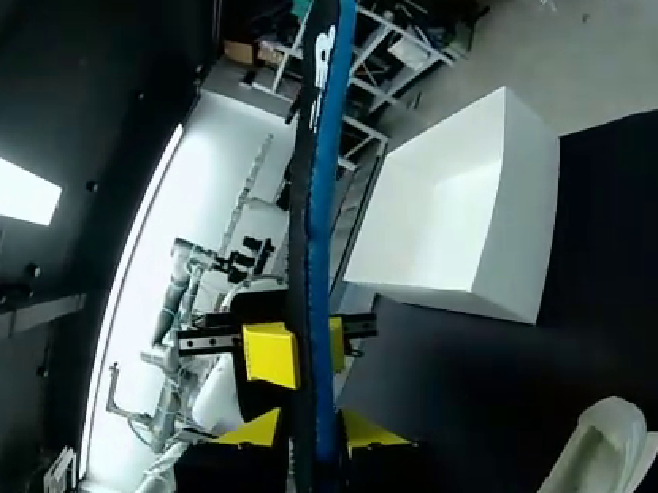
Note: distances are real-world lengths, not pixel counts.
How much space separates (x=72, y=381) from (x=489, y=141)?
225.35 inches

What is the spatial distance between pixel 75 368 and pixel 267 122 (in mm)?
4802

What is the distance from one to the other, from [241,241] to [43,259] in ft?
8.500

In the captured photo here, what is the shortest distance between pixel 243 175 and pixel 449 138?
14.435ft

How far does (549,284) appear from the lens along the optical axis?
0.377 meters

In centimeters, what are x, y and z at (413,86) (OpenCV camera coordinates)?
(99.2, -190.6, 352.9)

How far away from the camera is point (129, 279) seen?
4142mm

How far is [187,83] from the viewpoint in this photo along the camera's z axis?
4.387 m

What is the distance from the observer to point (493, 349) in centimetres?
42.6

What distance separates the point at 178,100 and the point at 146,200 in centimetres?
162.5

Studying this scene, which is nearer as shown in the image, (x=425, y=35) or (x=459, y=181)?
(x=459, y=181)

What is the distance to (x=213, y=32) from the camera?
3.916 metres

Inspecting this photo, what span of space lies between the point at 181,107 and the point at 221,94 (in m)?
0.626

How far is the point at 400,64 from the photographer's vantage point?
3.674 metres

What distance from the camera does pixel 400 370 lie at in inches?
24.14

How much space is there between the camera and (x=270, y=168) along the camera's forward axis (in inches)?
184.63

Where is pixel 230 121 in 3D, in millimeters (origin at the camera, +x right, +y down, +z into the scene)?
(-1444, -1927, 4642)

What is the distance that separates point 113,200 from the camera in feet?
13.278

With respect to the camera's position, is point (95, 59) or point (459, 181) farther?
point (95, 59)

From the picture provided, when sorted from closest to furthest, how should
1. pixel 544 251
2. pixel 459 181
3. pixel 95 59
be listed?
1. pixel 544 251
2. pixel 459 181
3. pixel 95 59

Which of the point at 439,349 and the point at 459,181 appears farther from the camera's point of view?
the point at 459,181

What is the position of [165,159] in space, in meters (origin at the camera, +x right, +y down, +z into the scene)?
(-2.280, -1.300, 4.227)

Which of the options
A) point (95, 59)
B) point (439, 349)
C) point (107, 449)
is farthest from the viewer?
point (107, 449)
